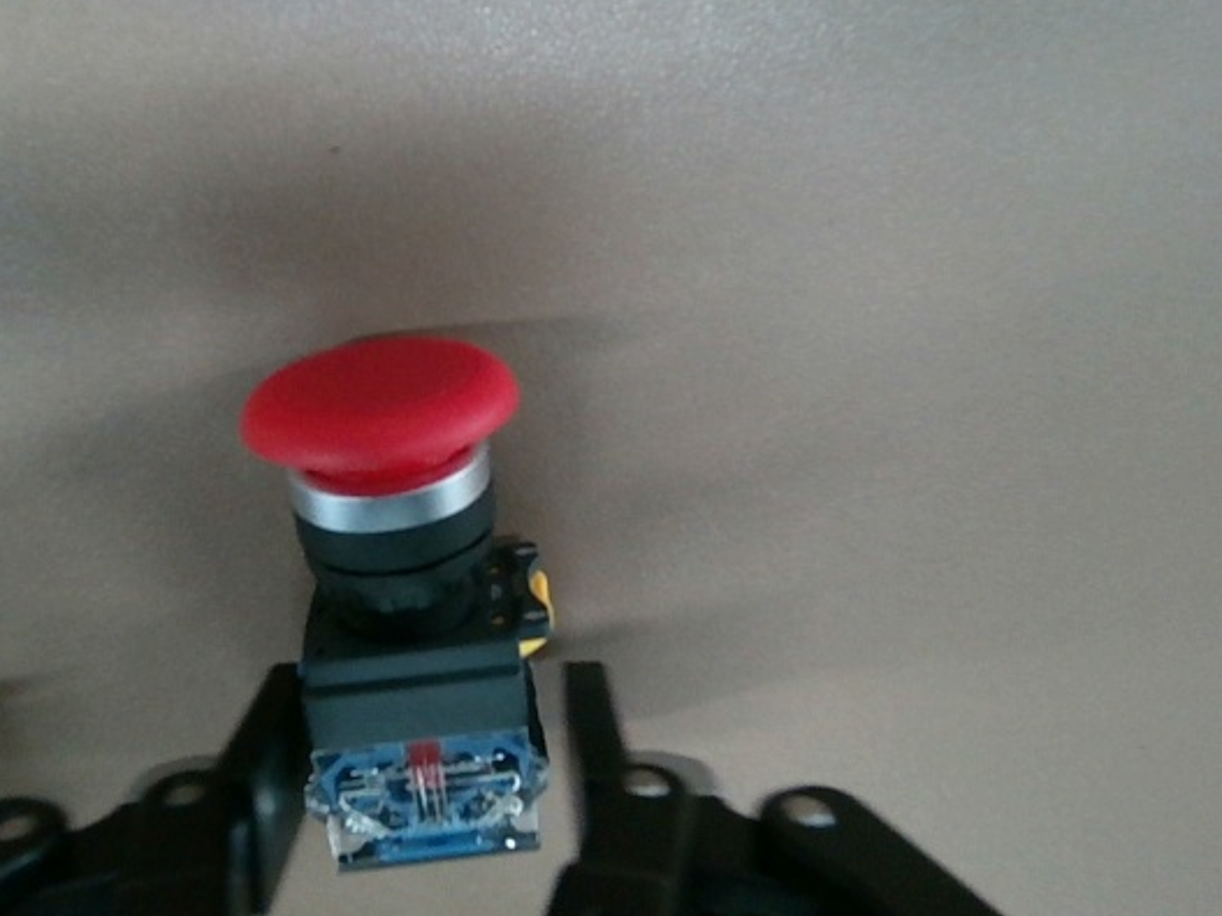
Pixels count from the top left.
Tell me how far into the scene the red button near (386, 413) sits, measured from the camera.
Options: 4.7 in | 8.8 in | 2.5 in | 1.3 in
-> 4.7 in
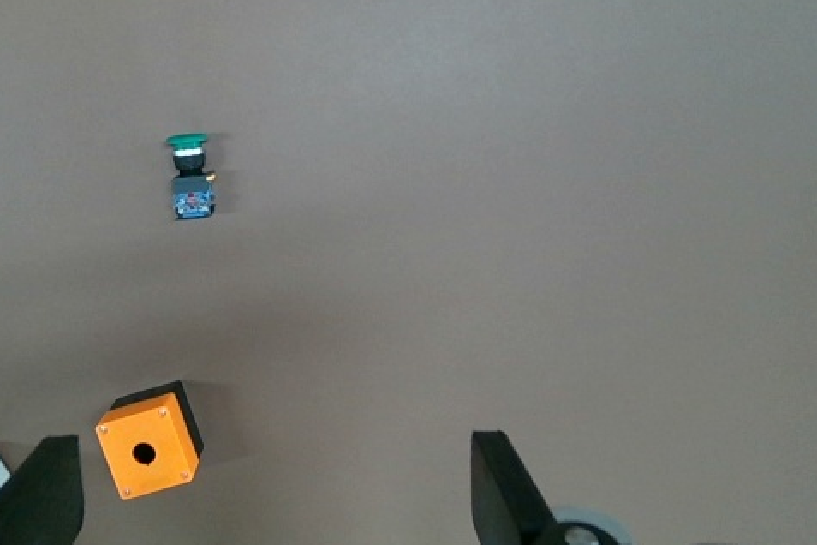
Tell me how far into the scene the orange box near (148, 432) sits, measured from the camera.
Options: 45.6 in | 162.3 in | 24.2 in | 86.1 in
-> 24.2 in
